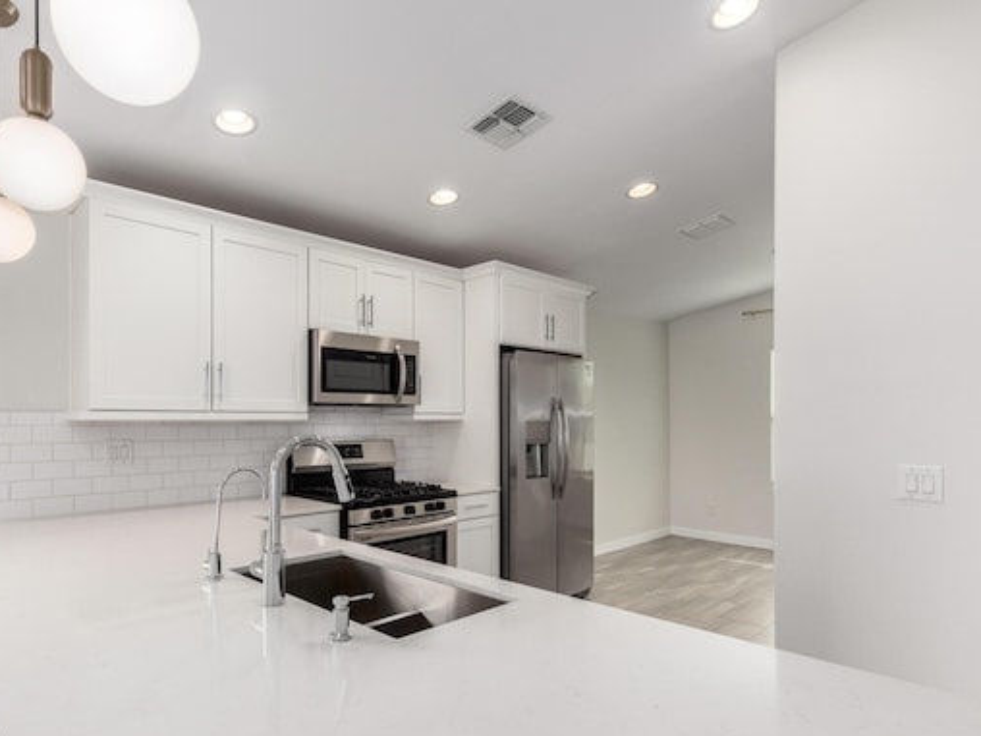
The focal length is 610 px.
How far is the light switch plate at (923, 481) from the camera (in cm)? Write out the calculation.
Endpoints: (898, 483), (943, 483)
Actual size ≈ 15.4 cm
Apparent size = 943 - 898 = 45 px
Depth = focal length × actual size / apparent size = 610 × 15.4 / 45 = 208.8 cm
